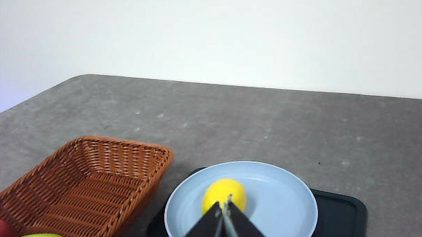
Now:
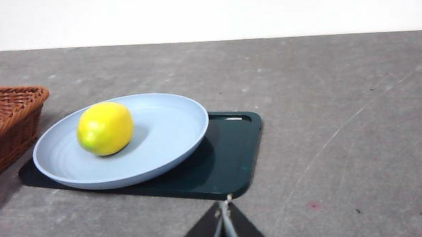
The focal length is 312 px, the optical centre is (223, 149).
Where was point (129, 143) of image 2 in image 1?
hidden
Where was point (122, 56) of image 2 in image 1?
[220, 99]
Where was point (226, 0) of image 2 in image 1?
[328, 56]
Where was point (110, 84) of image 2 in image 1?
[213, 133]
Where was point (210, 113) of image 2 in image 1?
[312, 190]
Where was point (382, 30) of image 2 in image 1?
out of view
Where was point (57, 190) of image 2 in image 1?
out of view
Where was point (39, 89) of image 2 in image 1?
[165, 150]
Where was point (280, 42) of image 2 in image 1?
[379, 103]
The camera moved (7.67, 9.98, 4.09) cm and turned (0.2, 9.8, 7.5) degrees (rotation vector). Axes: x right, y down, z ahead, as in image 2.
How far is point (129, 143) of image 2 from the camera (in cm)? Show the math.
Match in image 1: hidden, so can't triangulate
Depth ≈ 38.3 cm
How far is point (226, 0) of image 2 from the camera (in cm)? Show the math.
Match in image 1: (328, 56)
Lens distortion: small
Without the rotation = (328, 56) rotated by (-0.2, -9.8, -7.5) degrees = (259, 52)
Parallax in y = 52 − 0 = 52 px
Pixels from centre = 52 − 149 = -97 px
Depth = (focal length × move down − pixels from centre × move ahead) / parallax = (312 × 9.98 − (-97) × 4.09) / 52 = (3113.76 − (-396.73)) / 52 = 3510.49 / 52 = 67.5 cm
